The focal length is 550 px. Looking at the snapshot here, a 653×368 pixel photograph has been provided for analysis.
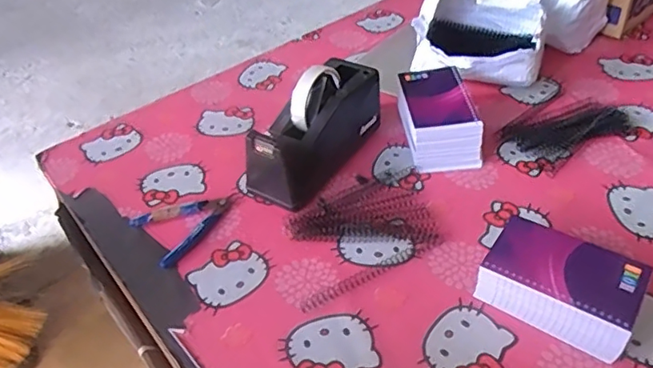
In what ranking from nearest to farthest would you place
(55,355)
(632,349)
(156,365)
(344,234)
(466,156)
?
(632,349) < (156,365) < (344,234) < (466,156) < (55,355)

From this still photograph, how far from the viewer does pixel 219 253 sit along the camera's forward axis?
621mm

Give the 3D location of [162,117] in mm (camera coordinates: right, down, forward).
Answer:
(-249, -101, 836)

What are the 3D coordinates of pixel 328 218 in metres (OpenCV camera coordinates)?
(0.002, 0.039, 0.637)

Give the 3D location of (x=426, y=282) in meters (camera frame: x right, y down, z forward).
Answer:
(0.104, 0.102, 0.568)

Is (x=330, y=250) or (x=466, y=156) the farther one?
(x=466, y=156)

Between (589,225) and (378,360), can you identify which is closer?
(378,360)

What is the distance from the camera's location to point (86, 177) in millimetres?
748

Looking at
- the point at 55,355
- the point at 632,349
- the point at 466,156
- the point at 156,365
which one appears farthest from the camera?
the point at 55,355

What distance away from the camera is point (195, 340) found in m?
0.538

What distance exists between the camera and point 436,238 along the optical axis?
0.612 metres

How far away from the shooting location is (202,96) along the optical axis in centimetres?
86.6

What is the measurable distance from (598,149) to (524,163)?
3.94 inches

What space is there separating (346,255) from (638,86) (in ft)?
1.753

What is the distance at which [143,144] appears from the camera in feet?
2.595

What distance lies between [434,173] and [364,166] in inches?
3.55

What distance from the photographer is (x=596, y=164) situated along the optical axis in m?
0.689

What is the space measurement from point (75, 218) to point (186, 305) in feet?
0.723

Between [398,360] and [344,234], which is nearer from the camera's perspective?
[398,360]

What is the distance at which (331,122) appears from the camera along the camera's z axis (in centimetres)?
66.8

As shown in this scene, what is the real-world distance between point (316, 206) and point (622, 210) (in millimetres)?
349

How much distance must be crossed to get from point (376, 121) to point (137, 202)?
0.331 m

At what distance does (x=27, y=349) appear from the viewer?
4.758ft
